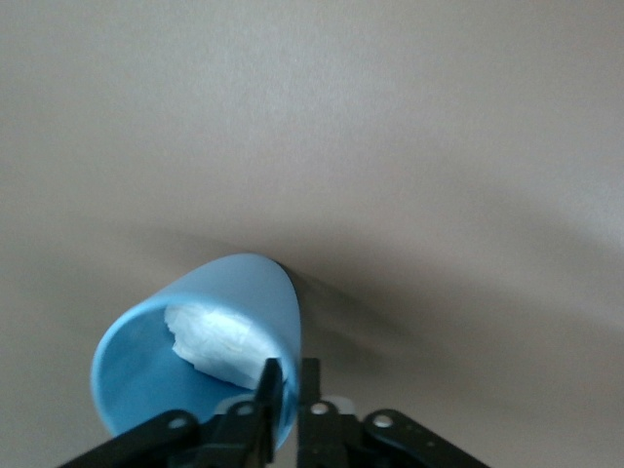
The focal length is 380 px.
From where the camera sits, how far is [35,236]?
0.236 meters

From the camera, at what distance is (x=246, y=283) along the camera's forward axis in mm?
169

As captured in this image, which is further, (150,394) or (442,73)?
(442,73)

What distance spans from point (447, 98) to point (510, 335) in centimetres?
16.0

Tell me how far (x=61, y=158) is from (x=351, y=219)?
18.0 centimetres

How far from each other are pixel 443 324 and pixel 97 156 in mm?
242

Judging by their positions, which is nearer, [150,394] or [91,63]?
[150,394]

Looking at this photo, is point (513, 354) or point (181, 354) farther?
point (513, 354)

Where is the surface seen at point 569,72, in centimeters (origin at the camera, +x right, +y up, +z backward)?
(15.0, 9.7, -22.0)

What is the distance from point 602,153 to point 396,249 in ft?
0.452

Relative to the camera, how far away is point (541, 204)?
0.235m

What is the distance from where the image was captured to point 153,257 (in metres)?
0.239

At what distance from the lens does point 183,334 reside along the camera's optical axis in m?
0.190

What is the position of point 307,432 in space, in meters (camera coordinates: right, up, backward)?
(-0.002, -0.053, -0.103)

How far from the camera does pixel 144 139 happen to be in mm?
225

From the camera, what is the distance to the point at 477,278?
0.243 meters

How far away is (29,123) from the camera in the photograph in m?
0.223
